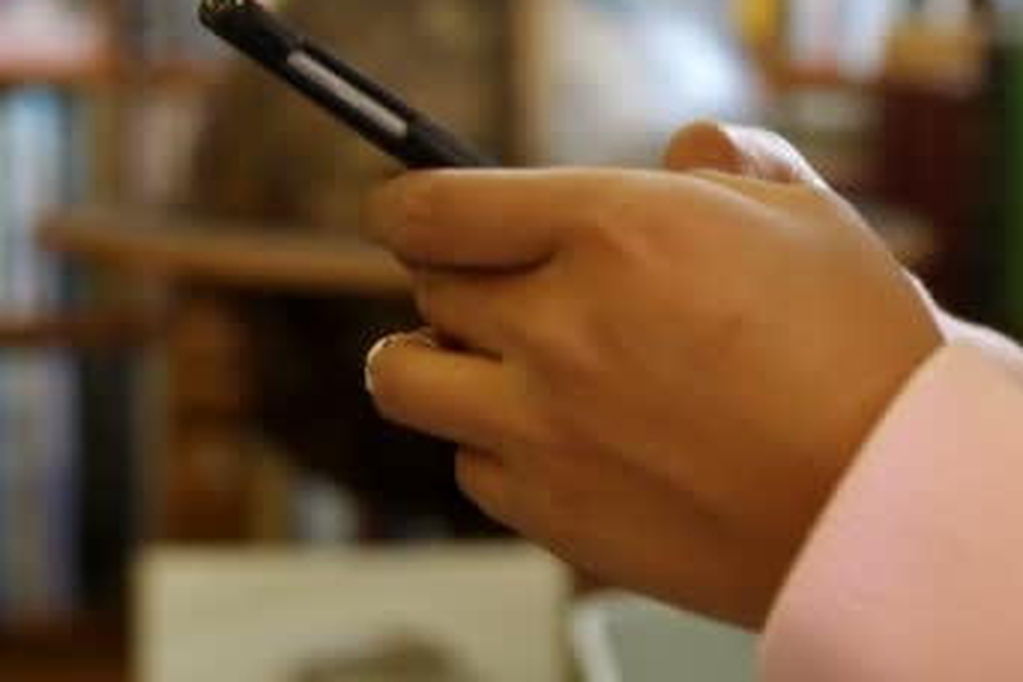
Input: Roughly how long would you say the white book at pixel [58, 483] is?
Output: At its longest, the white book at pixel [58, 483] measures roughly 0.25 m.
Input: Tell me the distance from the viewpoint to the white book at pixel [58, 483].
Output: The distance from the camera to the white book at pixel [58, 483] is 2.89 m.
